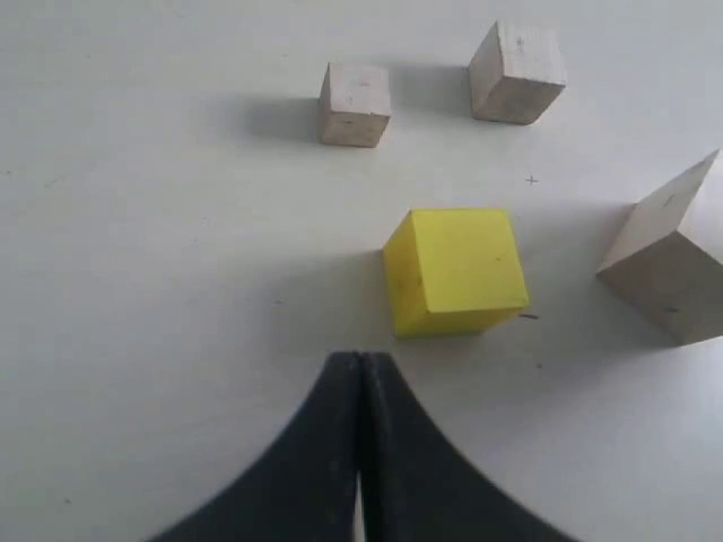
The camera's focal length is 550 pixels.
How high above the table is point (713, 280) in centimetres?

Point (713, 280) is 6.9 centimetres above the table.

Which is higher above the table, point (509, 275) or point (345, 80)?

Of point (509, 275) and point (345, 80), point (509, 275) is higher.

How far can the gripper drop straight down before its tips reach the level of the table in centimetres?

To bring its tips level with the table, the hand must descend 20.3 centimetres.

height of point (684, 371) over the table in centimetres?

Point (684, 371) is 0.0 centimetres above the table.

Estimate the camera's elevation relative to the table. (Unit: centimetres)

The camera is 32.3 centimetres above the table.

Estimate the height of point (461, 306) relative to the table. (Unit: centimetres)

Point (461, 306) is 6.1 centimetres above the table.

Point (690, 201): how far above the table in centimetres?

Point (690, 201) is 8.2 centimetres above the table.

